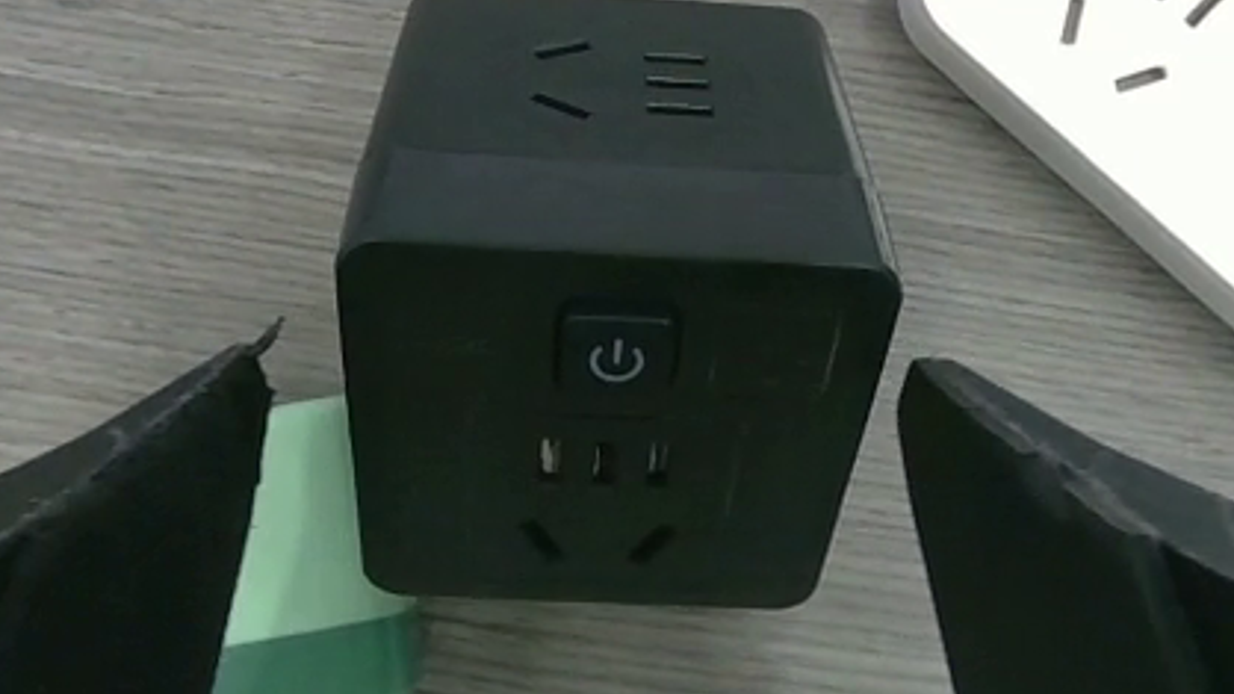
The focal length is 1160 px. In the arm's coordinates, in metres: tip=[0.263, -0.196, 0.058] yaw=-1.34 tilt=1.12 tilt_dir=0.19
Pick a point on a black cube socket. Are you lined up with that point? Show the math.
Black cube socket: at (615, 290)
Going straight down, the gripper lands at: (596, 393)
Offset right in the picture ~ 0.000 m
Offset up in the picture ~ 0.007 m
Picture right, in the arm's axes = (cos(yaw), sin(yaw)) = (cos(-1.34), sin(-1.34)) = (0.229, -0.973)
Picture up, in the arm's axes = (-sin(yaw), cos(yaw)) = (0.973, 0.229)
Move = offset right * picture right + offset up * picture up = 0.000 * (0.229, -0.973) + 0.007 * (0.973, 0.229) = (0.007, 0.002) m
New position = tip + move = (0.263, -0.196) + (0.007, 0.002) = (0.270, -0.194) m
Length of the move = sqrt(0.007**2 + 0.002**2) = 0.007 m
Lined up (within 0.02 m)? 0.007 < 0.02, so yes
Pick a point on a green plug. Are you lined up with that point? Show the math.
Green plug: at (332, 615)
Going straight down, the gripper lands at: (596, 393)
Offset right in the picture ~ -0.035 m
Offset up in the picture ~ -0.029 m
Picture right, in the arm's axes = (cos(yaw), sin(yaw)) = (cos(-1.34), sin(-1.34)) = (0.229, -0.973)
Picture up, in the arm's axes = (-sin(yaw), cos(yaw)) = (0.973, 0.229)
Move = offset right * picture right + offset up * picture up = -0.035 * (0.229, -0.973) + (-0.029) * (0.973, 0.229) = (-0.036, 0.027) m
New position = tip + move = (0.263, -0.196) + (-0.036, 0.027) = (0.227, -0.169) m
Length of the move = sqrt((-0.036)**2 + 0.027**2) = 0.045 m
Lined up (within 0.02 m)? 0.045 >= 0.02, so no
